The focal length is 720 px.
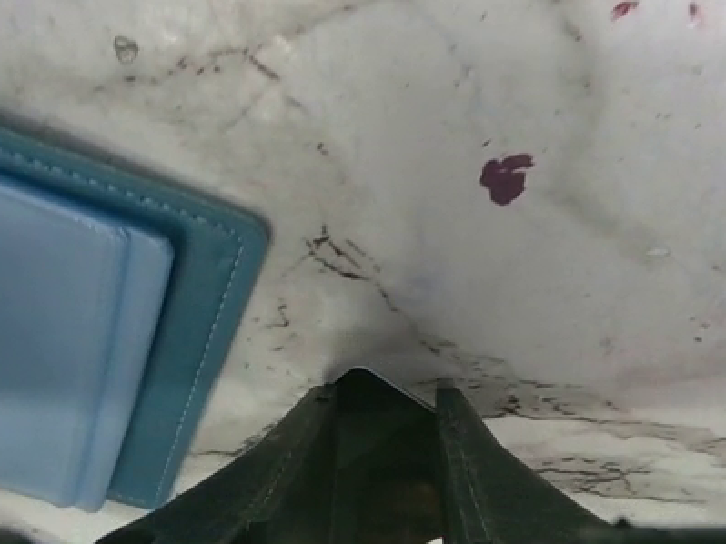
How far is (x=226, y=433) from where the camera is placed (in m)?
0.167

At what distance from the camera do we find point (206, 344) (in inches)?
5.67

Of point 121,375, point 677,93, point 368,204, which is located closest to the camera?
point 677,93

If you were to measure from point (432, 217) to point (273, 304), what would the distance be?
38mm

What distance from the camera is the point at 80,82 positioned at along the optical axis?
4.55 inches

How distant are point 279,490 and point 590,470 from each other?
0.090 m

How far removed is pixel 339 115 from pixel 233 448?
9.3 centimetres

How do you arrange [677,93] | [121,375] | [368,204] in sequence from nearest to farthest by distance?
[677,93], [368,204], [121,375]

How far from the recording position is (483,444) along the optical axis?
0.354 ft

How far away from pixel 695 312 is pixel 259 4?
88mm

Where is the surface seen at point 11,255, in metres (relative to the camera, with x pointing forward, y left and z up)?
(0.127, 0.060, 0.003)

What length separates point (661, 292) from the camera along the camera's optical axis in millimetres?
121

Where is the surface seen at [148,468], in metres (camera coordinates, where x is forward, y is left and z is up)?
(0.175, 0.052, -0.048)

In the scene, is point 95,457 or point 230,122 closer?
point 230,122

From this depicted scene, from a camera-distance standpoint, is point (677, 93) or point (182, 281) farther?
point (182, 281)

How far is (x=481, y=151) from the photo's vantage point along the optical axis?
111 mm

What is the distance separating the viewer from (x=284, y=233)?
127 mm

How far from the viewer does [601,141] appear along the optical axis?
10.6cm

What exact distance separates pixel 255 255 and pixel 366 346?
0.096ft

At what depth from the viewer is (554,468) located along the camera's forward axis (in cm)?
15.7

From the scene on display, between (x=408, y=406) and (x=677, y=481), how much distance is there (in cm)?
6.3

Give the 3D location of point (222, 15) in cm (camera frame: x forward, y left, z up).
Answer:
(10.5, 2.0, 3.6)

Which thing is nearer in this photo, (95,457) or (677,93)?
(677,93)
